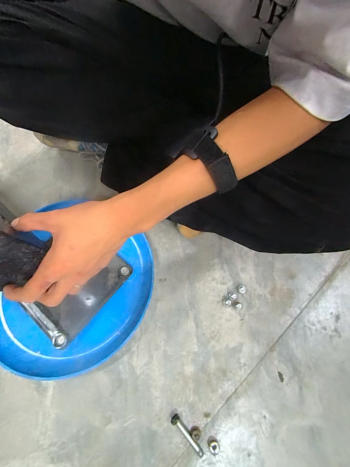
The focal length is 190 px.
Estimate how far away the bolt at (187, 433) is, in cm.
28.2
